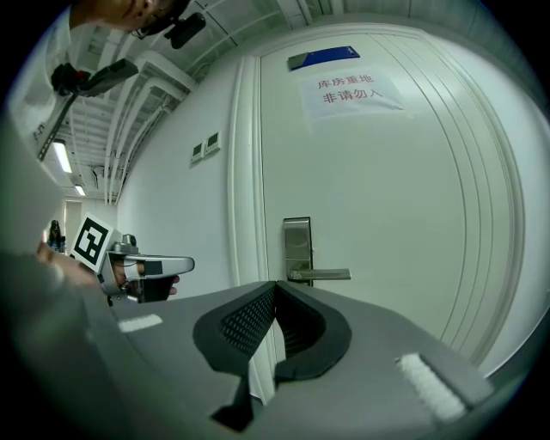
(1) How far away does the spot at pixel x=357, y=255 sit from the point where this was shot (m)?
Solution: 0.257
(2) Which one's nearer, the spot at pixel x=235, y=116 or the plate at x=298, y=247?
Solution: plate at x=298, y=247
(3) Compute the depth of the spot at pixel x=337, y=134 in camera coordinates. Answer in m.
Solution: 0.276
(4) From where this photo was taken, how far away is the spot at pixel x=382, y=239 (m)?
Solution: 0.233
